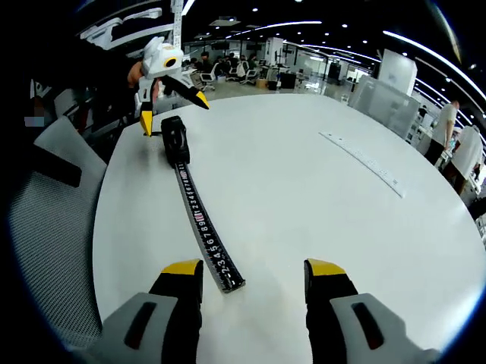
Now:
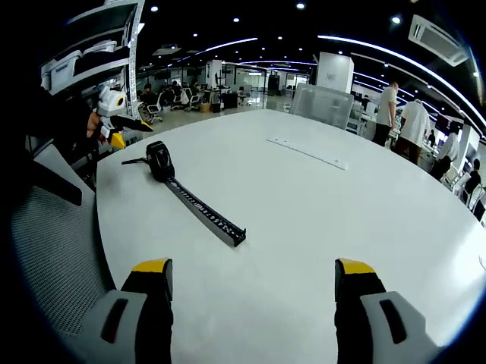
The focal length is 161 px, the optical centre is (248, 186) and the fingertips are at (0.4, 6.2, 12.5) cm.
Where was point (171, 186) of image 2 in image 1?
[180, 175]
